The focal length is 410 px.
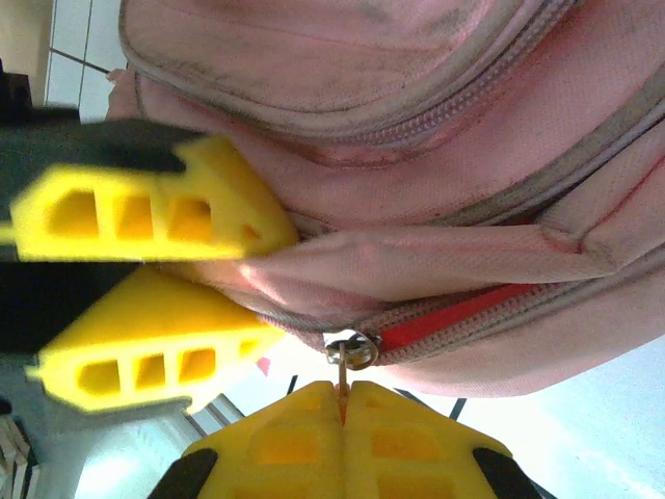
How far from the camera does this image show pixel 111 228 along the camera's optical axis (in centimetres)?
8.9

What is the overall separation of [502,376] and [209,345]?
77mm

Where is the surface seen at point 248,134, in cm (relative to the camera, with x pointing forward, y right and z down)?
(12.5, -2.5, -3.6)

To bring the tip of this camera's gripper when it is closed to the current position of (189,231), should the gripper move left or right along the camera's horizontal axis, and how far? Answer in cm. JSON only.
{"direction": "left", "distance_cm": 3.6}

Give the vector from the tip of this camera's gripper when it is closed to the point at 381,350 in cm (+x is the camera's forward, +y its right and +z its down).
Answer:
(0.2, 0.9, -1.2)

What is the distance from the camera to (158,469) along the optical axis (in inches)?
15.44

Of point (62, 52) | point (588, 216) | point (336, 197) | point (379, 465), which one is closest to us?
point (379, 465)

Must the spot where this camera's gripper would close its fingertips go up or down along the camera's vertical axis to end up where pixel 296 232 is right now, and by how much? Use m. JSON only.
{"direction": "up", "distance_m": 0.040}

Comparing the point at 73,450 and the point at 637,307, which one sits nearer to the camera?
the point at 637,307

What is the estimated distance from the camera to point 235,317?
0.117 metres

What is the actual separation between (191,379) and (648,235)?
115 millimetres

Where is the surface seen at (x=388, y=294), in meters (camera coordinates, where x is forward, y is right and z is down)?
(0.096, 0.013, 0.010)

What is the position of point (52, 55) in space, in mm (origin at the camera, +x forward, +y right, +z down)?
(502, -346, -245)

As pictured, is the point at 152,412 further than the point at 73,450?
No

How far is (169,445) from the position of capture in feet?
1.234

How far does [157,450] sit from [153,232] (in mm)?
376

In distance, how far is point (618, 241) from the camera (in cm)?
8.8

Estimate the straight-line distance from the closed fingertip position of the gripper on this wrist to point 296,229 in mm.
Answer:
47

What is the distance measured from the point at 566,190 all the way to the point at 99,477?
1.891ft

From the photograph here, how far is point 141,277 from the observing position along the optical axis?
0.136 metres

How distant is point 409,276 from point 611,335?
0.051 meters

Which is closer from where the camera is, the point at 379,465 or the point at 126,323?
the point at 379,465

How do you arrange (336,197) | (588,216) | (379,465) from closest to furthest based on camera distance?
(379,465)
(588,216)
(336,197)

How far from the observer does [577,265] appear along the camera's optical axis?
3.53 inches

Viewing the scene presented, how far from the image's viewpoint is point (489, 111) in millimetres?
102

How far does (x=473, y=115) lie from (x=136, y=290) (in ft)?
0.361

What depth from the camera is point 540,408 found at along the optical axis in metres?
0.182
